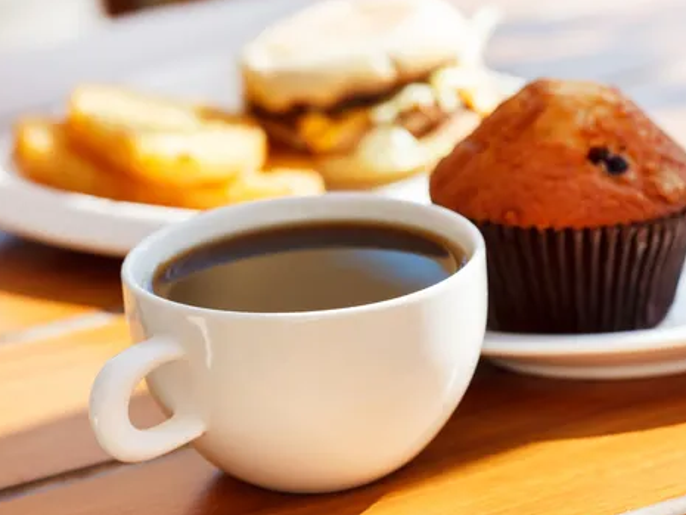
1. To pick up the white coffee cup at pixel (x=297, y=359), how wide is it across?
Edge to edge, the white coffee cup at pixel (x=297, y=359) spans 11.4 cm.
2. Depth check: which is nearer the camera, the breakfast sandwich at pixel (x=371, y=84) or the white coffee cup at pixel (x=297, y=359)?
Looking at the breakfast sandwich at pixel (x=371, y=84) and the white coffee cup at pixel (x=297, y=359), what sits nearer the lens is the white coffee cup.
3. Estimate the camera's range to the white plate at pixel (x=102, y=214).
The white plate at pixel (x=102, y=214) has a depth from the camera of 80.5 cm.
